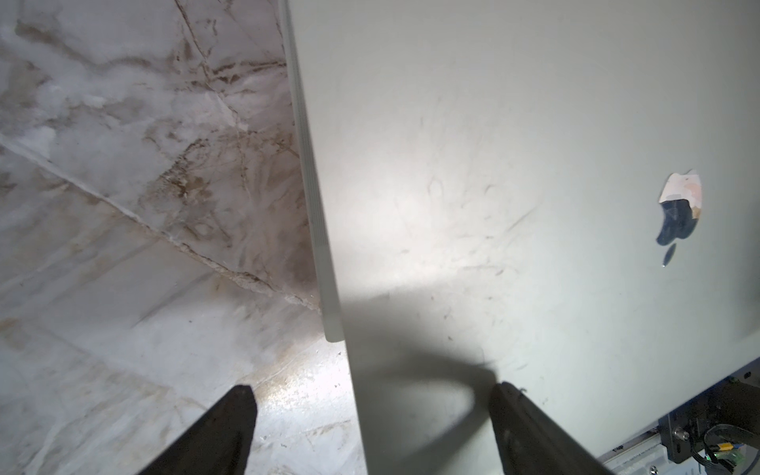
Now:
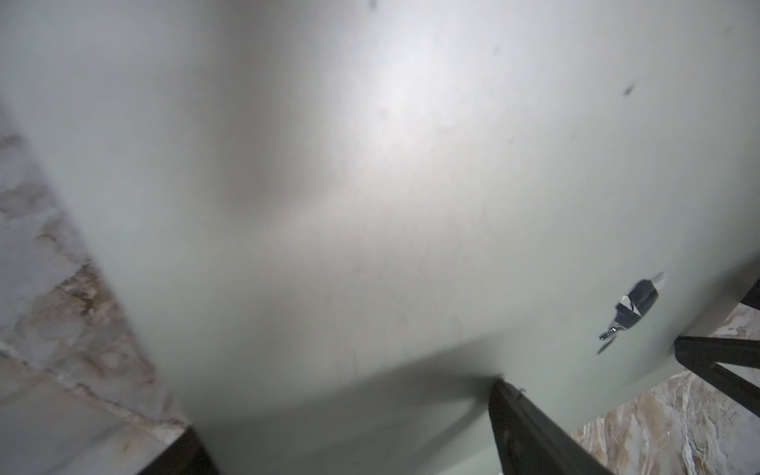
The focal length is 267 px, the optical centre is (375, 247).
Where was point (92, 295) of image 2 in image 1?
[184, 183]
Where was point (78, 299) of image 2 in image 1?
[175, 185]
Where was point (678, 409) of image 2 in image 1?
hidden
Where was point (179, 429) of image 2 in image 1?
[251, 279]
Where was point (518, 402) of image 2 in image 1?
on the gripper
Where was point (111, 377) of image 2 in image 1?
[203, 241]
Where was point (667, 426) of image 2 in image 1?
hidden
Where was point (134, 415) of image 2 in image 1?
[220, 267]
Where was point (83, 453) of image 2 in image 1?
[191, 288]
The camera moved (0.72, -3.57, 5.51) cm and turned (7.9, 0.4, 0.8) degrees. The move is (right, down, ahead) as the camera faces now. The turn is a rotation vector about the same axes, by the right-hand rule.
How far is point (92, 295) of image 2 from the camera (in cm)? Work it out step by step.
Same point in image 1: (184, 183)
Lens distortion: small
Corrected for the turn = (184, 183) rotated by (-7.9, -0.4, -0.8) degrees = (185, 223)
Shift in x = 185 - 92 = 93 px
Pixels from centre = 185 - 375 = -190 px
Depth = (focal length * move right - pixels from centre * move ahead) / shift = (267 * 0.72 - (-190) * 5.51) / 93 = (192.24 - (-1046.9)) / 93 = 1239.14 / 93 = 13.3 cm
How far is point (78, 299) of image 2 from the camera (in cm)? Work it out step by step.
Same point in image 1: (175, 185)
Lens distortion: small
Corrected for the turn = (175, 185) rotated by (-7.9, -0.4, -0.8) degrees = (176, 225)
Shift in x = 176 - 78 = 98 px
Pixels from centre = 176 - 375 = -199 px
Depth = (focal length * move right - pixels from centre * move ahead) / shift = (267 * 0.72 - (-199) * 5.51) / 98 = (192.24 - (-1096.49)) / 98 = 1288.73 / 98 = 13.2 cm
